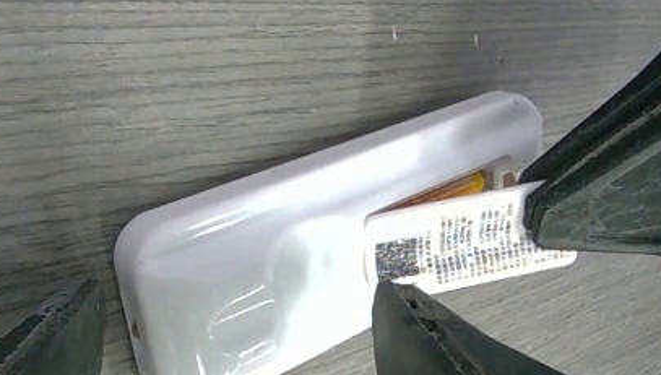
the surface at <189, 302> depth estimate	14.6 centimeters
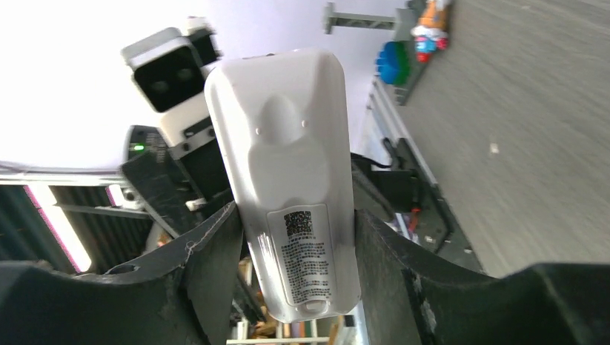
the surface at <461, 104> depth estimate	37.4 centimeters
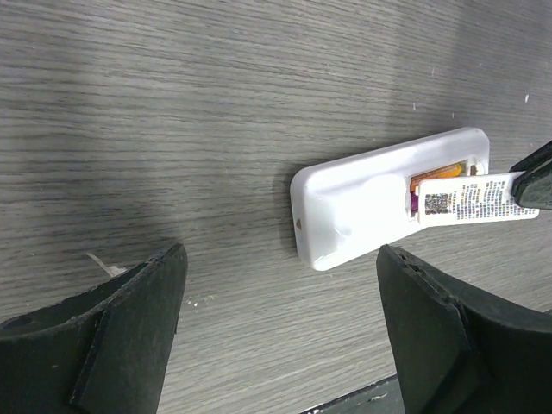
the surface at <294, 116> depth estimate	16.6 centimeters
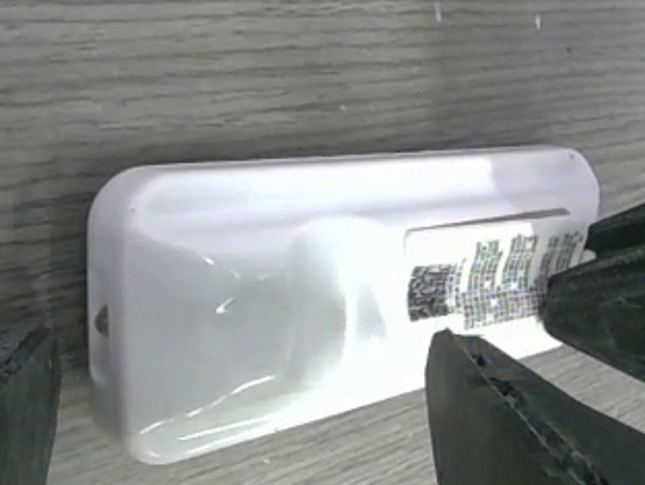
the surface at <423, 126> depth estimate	19.9 centimeters
